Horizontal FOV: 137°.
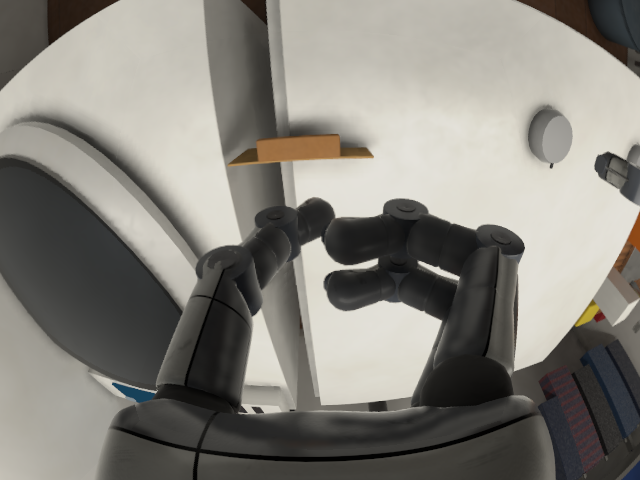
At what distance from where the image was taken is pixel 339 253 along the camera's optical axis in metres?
0.081

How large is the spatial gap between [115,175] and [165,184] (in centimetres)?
7.1

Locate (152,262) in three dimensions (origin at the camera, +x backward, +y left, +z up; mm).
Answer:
(-307, 223, -30)

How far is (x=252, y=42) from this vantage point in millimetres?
393

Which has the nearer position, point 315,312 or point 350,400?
point 315,312

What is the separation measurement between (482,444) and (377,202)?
33.2cm

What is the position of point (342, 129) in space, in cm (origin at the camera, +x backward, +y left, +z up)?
(-28.6, -2.6, 12.6)

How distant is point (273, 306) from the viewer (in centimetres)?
55.1

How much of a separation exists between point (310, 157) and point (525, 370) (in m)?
2.463

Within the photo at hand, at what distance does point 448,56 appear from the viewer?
230 mm

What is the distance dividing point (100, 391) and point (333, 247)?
3.654ft

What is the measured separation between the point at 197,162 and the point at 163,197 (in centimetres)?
7.7

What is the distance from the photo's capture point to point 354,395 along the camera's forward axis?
701 mm

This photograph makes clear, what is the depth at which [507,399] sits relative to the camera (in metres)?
0.029

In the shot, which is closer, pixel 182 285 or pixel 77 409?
pixel 182 285

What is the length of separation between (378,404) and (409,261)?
1630 millimetres

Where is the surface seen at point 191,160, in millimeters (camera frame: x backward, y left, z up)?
(-291, 157, 97)

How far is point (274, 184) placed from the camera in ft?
2.090

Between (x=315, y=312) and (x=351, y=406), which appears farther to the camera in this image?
(x=351, y=406)

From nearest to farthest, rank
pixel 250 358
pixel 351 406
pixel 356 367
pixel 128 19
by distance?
pixel 128 19
pixel 250 358
pixel 356 367
pixel 351 406

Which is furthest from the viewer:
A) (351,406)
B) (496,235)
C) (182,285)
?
(351,406)

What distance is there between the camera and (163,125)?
0.262m

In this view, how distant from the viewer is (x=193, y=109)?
255 millimetres
